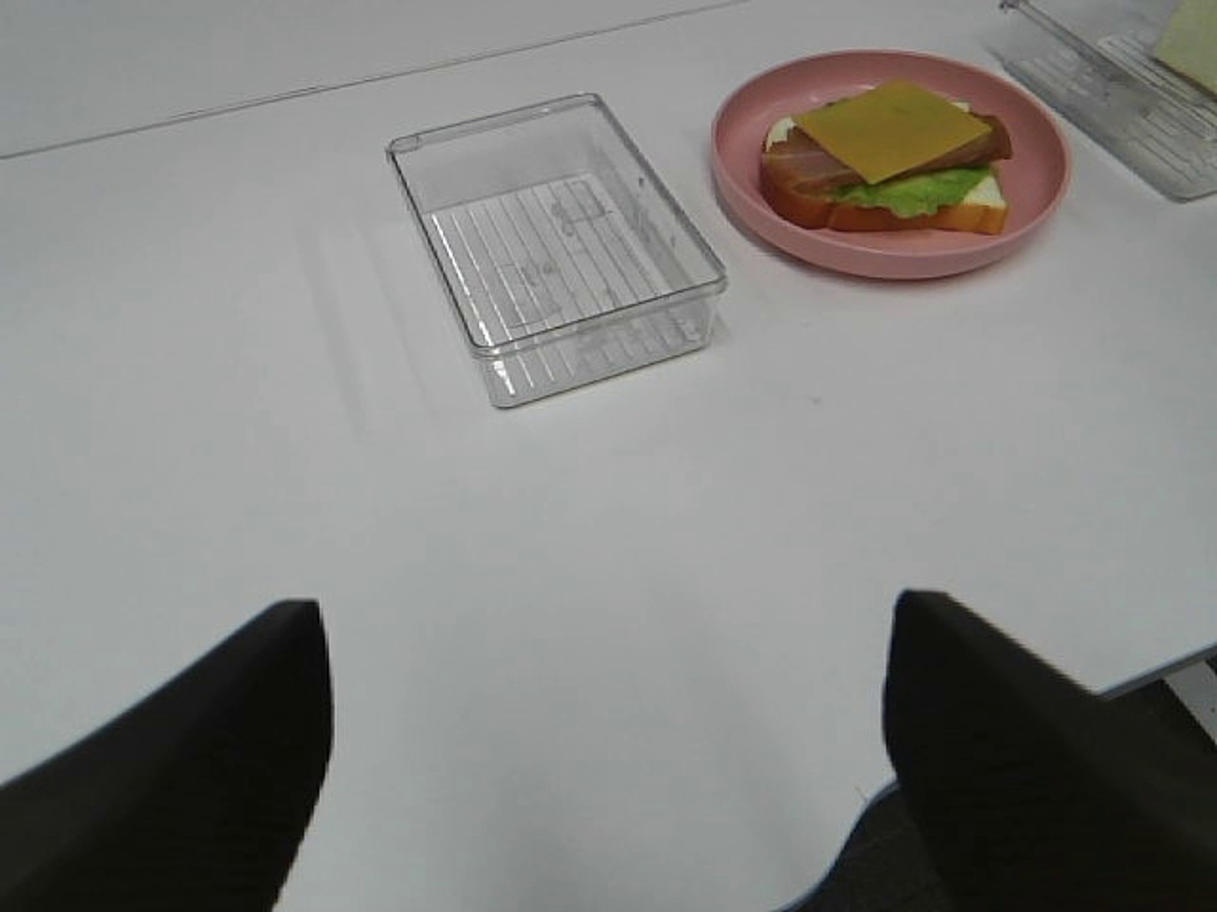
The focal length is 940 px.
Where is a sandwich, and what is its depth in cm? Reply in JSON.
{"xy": [898, 156], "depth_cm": 54.0}
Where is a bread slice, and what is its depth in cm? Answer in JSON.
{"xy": [982, 213], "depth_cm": 53.4}
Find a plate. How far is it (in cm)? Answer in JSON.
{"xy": [805, 84], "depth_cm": 63.2}
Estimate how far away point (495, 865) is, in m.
0.334
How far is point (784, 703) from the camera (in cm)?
37.1
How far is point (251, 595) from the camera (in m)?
0.409
